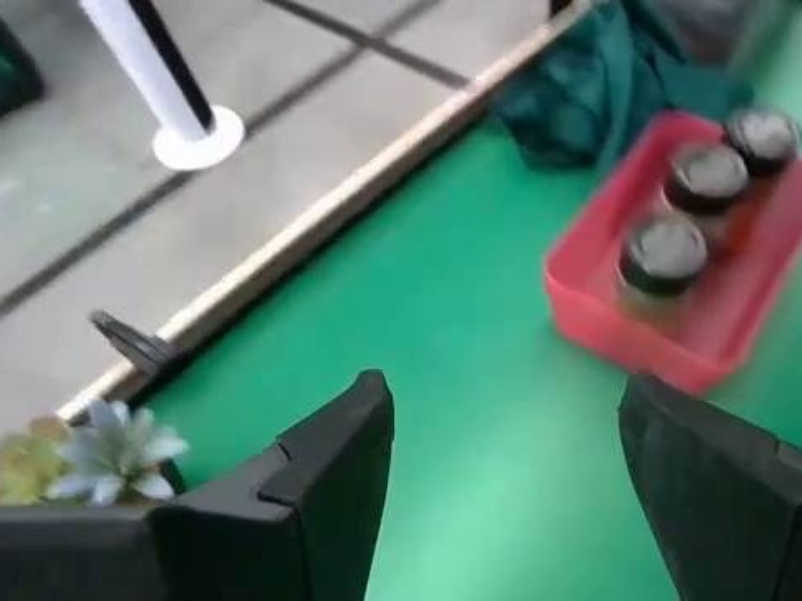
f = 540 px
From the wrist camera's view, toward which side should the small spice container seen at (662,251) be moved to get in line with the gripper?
left
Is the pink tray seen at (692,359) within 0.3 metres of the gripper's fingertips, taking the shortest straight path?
yes
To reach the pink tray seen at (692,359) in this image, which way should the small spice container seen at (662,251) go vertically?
down
